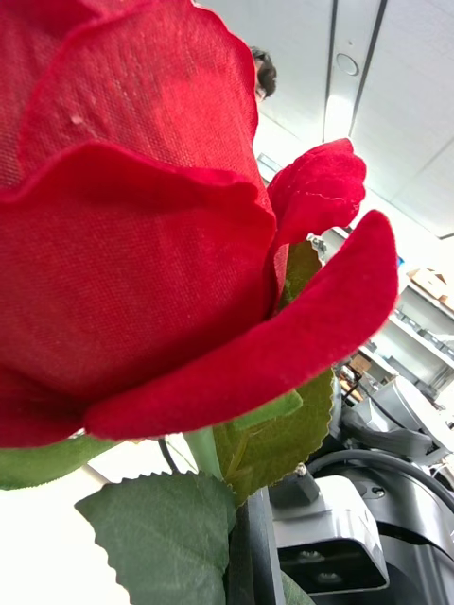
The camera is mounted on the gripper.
<question>Tell me how far it is between the surface at [273, 146] and the surface at [406, 315]. Give it in meters.</question>
<answer>2.40 m.</answer>
<question>Depth estimate for the surface at [406, 315], please. Give it in meters.</question>
<answer>4.03 m.</answer>
<question>Less than 3.3 m from the camera: is that where the surface at [273, 146] is?</question>
<answer>No.</answer>
